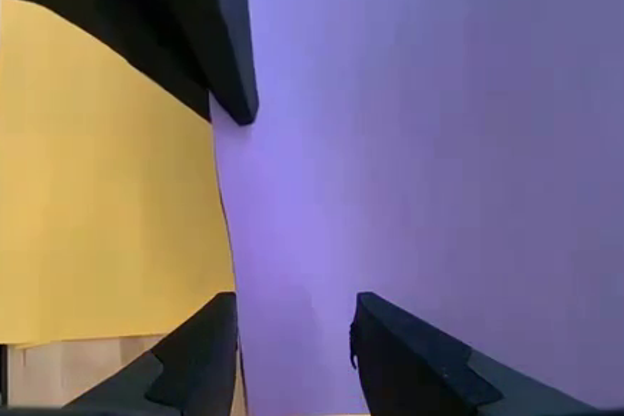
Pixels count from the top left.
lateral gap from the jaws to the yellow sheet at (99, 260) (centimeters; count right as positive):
-8.8
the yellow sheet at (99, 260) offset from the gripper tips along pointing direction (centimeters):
11.2
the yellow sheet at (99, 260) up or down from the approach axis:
down
